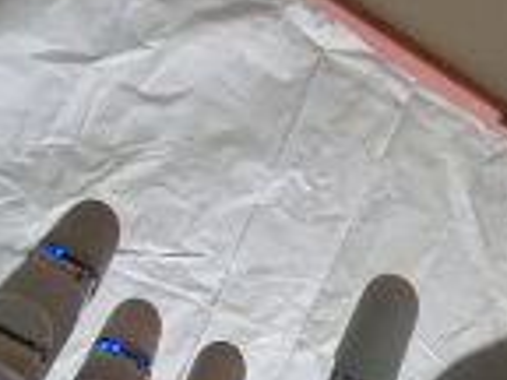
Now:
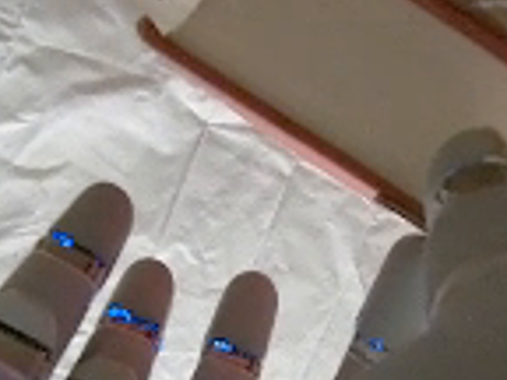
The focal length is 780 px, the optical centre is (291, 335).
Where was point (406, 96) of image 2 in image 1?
out of view
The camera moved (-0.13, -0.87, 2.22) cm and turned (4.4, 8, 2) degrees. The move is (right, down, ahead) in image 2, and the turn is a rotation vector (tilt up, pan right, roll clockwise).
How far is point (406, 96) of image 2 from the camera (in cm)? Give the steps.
In image 1: out of view, so can't triangulate
Depth ≈ 16.0 cm
